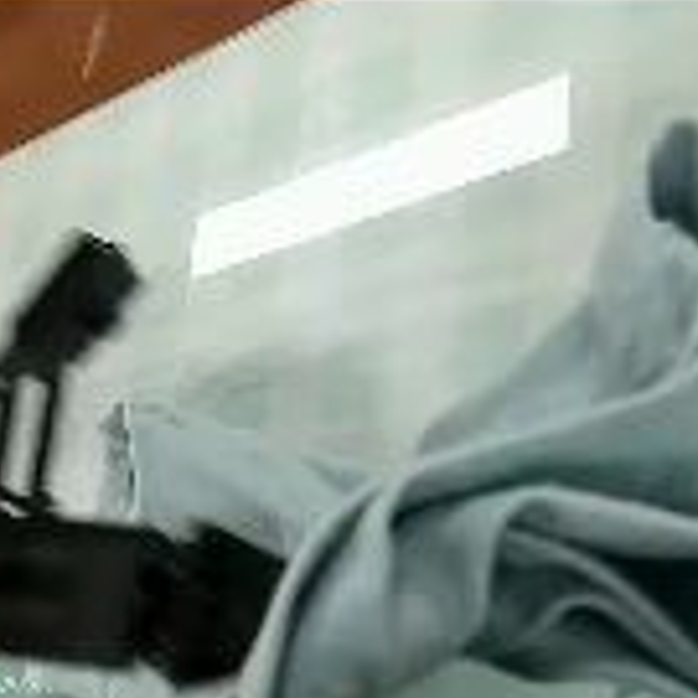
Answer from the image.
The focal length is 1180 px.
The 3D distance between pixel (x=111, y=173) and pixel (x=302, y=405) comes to 269 millimeters.
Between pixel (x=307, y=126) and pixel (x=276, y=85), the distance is 45 millimeters.
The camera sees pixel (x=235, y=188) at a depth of 685 millimeters.
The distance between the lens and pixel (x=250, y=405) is 618 millimeters.
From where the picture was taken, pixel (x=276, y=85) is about 692 millimeters away.
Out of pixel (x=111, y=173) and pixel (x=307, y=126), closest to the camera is pixel (x=307, y=126).
